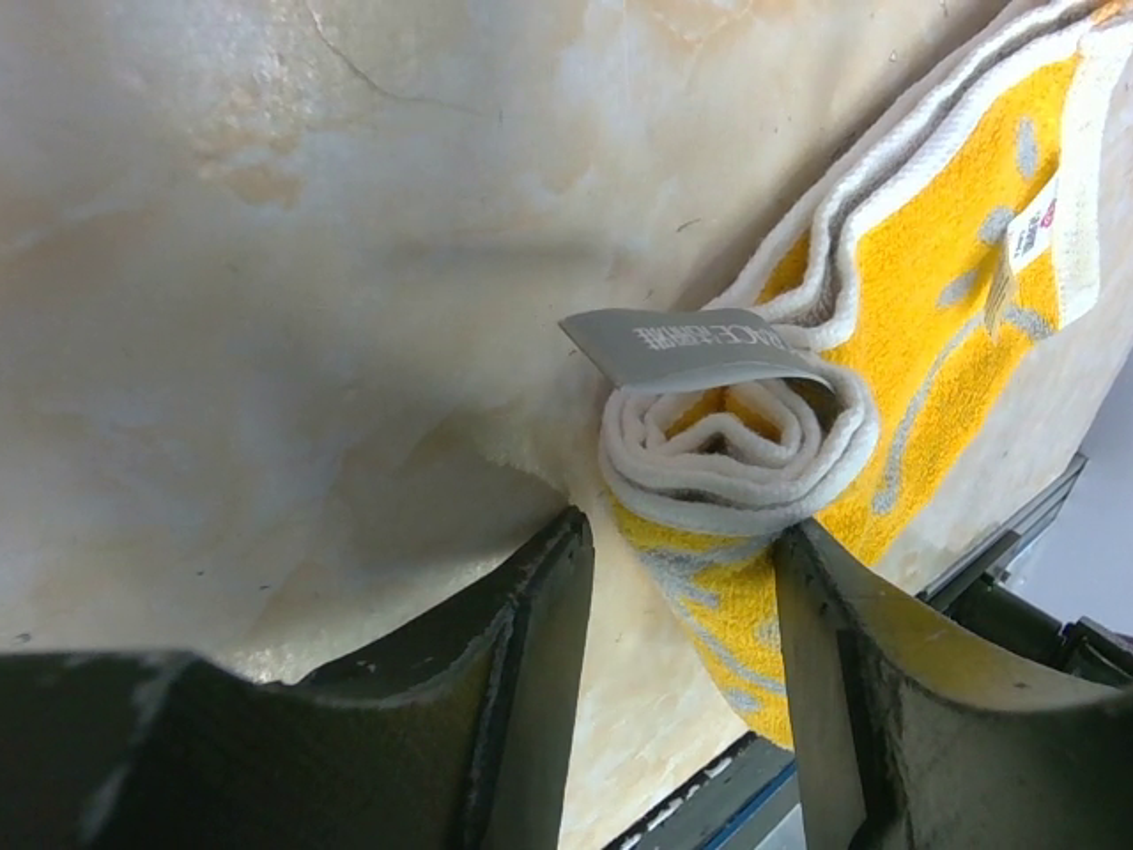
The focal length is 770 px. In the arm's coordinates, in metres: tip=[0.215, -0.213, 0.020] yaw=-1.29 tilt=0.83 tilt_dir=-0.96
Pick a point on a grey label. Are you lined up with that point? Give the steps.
Grey label: at (662, 353)
Going straight down, the gripper lands at: (678, 524)
Offset right in the picture ≈ -0.007 m
Offset up in the picture ≈ 0.043 m
Picture right, in the arm's axes = (cos(yaw), sin(yaw)) = (cos(-1.29), sin(-1.29)) = (0.277, -0.961)
Picture up, in the arm's axes = (-sin(yaw), cos(yaw)) = (0.961, 0.277)
Move = offset right × picture right + offset up × picture up = -0.007 × (0.277, -0.961) + 0.043 × (0.961, 0.277) = (0.039, 0.019) m
Target = tip + move = (0.215, -0.213) + (0.039, 0.019) = (0.254, -0.194) m
Length of the move = √(0.039² + 0.019²) = 0.043 m
Lined up (within 0.02 m)? 0.043 ≥ 0.02, so no
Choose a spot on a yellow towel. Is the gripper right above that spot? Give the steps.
Yellow towel: at (871, 273)
Going straight down, the gripper lands at: (678, 524)
Offset right in the picture ≈ 0.055 m
Offset up in the picture ≈ 0.035 m
Picture right, in the arm's axes = (cos(yaw), sin(yaw)) = (cos(-1.29), sin(-1.29)) = (0.277, -0.961)
Picture up, in the arm's axes = (-sin(yaw), cos(yaw)) = (0.961, 0.277)
Move = offset right × picture right + offset up × picture up = 0.055 × (0.277, -0.961) + 0.035 × (0.961, 0.277) = (0.049, -0.043) m
Target = tip + move = (0.215, -0.213) + (0.049, -0.043) = (0.264, -0.256) m
Length of the move = √(0.049² + (-0.043)²) = 0.065 m
Lined up (within 0.02 m)? 0.065 ≥ 0.02, so no
